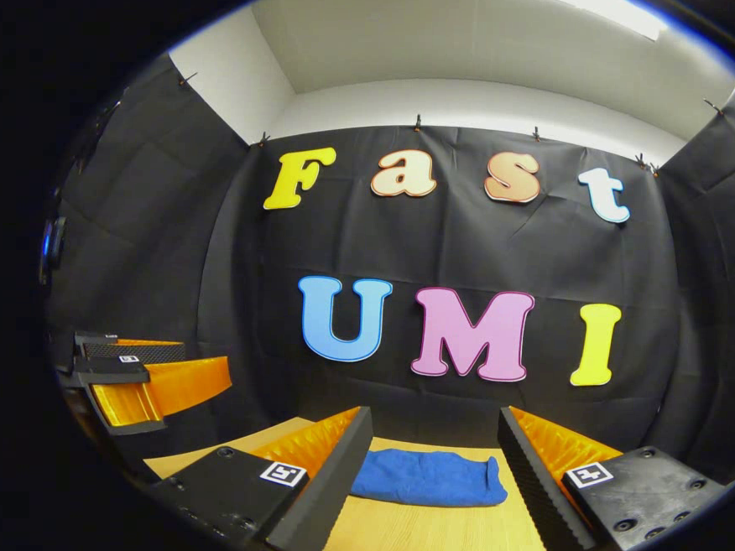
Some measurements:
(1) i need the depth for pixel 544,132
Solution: 915mm.
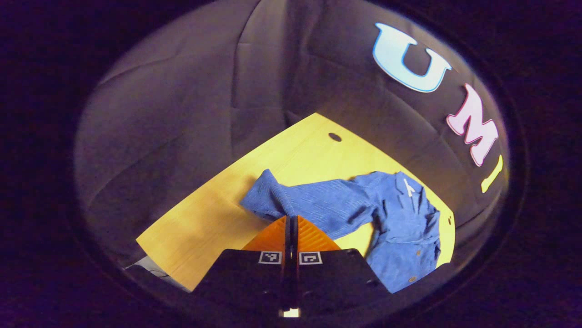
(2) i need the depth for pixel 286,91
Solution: 503mm.
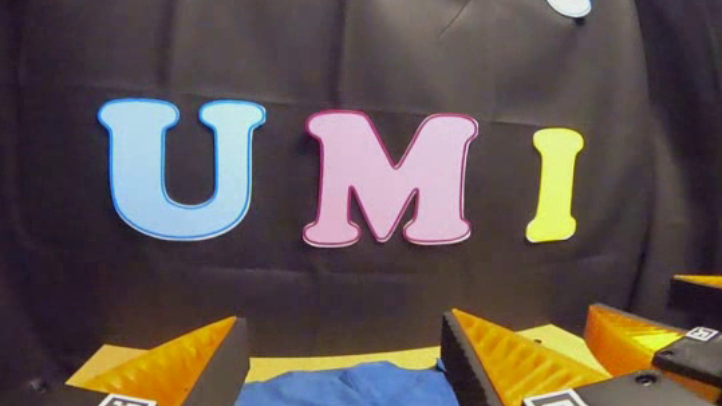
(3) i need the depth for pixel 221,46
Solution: 765mm.
